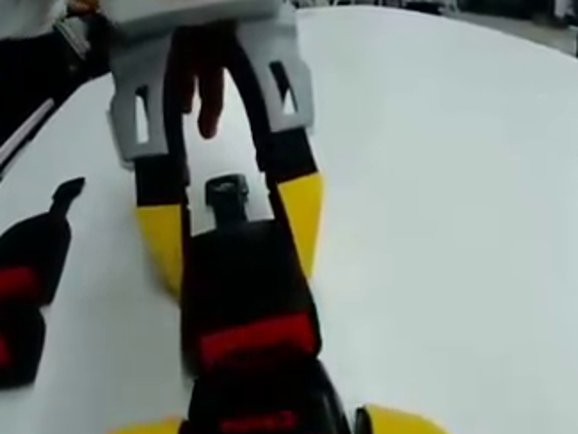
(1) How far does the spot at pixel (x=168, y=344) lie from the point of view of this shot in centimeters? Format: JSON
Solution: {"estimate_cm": 15.4}
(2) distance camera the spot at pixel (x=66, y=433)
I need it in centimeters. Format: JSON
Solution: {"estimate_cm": 11.5}
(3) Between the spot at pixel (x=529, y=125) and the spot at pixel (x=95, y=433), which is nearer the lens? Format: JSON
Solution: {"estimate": "spot at pixel (x=95, y=433)"}
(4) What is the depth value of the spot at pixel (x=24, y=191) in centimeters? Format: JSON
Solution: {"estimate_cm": 30.8}
